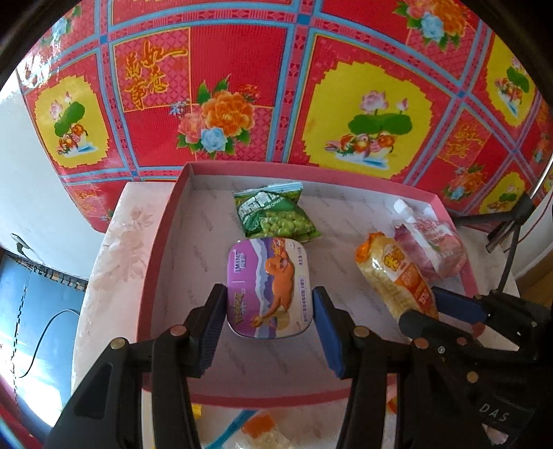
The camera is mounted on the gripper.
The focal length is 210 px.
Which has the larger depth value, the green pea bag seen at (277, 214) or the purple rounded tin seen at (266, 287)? the green pea bag
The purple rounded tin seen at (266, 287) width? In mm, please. approximately 47 millimetres
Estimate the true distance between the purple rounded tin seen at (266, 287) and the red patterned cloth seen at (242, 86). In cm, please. approximately 13.7 centimetres
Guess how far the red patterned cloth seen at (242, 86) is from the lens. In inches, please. approximately 4.9 inches
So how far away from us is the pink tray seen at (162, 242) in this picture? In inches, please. approximately 5.1 inches
